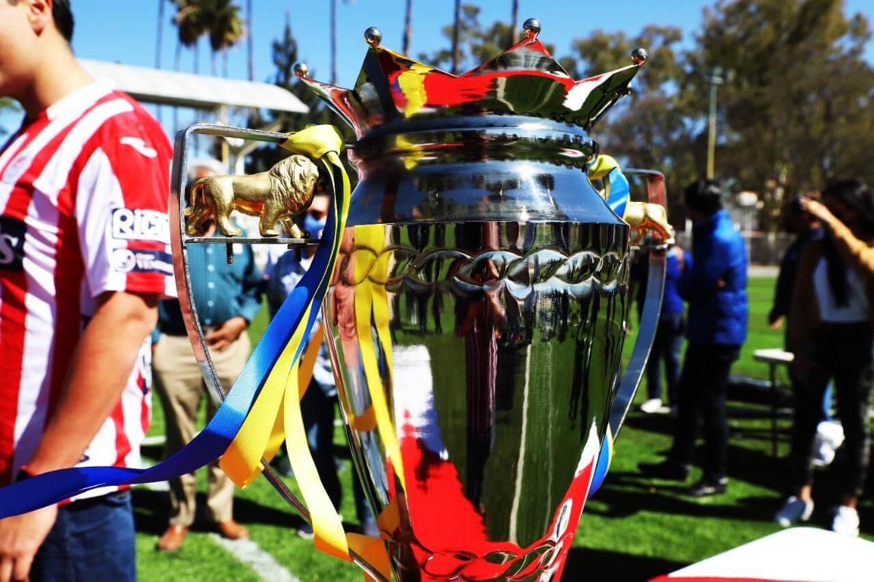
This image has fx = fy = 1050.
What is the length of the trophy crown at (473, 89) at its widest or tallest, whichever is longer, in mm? 270 millimetres
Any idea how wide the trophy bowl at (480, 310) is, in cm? 27.7 centimetres
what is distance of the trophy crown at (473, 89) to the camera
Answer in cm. 85.2 centimetres
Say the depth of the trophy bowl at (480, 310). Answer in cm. 83.6 centimetres
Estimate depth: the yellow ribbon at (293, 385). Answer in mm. 941 millimetres
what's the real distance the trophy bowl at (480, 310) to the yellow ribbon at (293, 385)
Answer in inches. 8.1 inches
